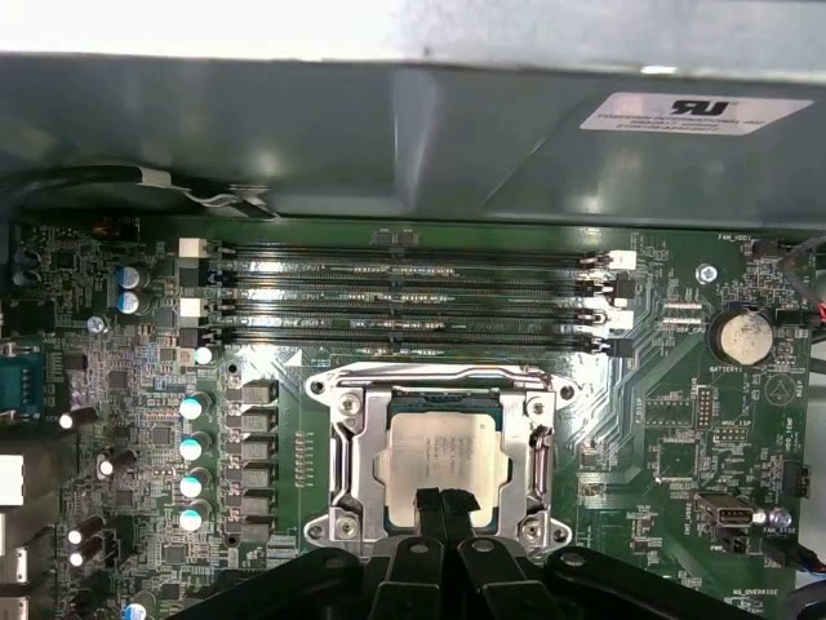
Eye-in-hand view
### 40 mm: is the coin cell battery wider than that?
no

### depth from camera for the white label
around 81 mm

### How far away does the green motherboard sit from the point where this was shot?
around 197 mm

